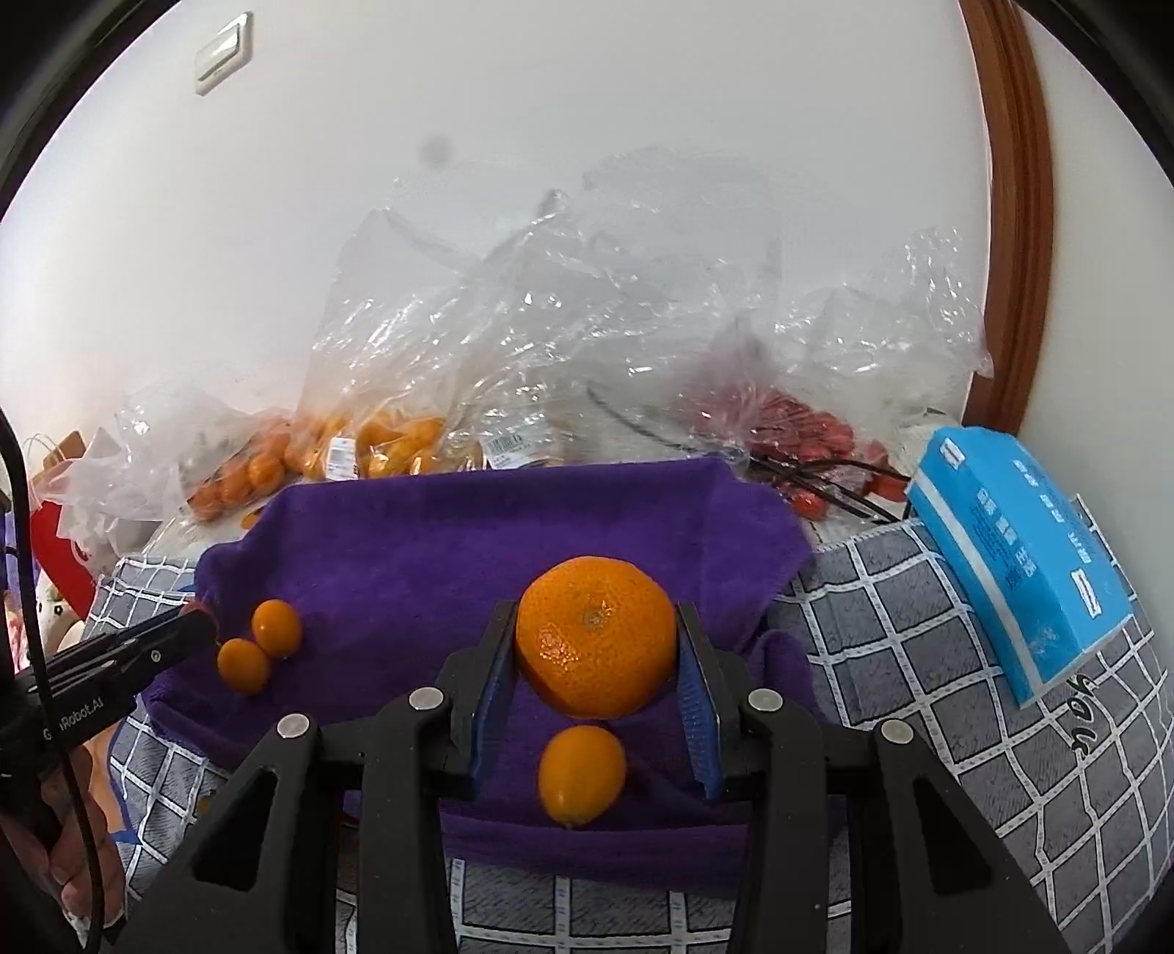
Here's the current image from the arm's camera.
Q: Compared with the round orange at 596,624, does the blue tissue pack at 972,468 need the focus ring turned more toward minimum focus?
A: no
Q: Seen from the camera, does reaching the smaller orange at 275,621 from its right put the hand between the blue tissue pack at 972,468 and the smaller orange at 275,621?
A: yes
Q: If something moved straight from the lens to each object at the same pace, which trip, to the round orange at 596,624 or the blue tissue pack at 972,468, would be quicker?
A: the round orange
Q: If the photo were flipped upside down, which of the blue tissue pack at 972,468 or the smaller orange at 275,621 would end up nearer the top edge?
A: the smaller orange
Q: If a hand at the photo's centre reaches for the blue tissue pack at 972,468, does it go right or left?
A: right
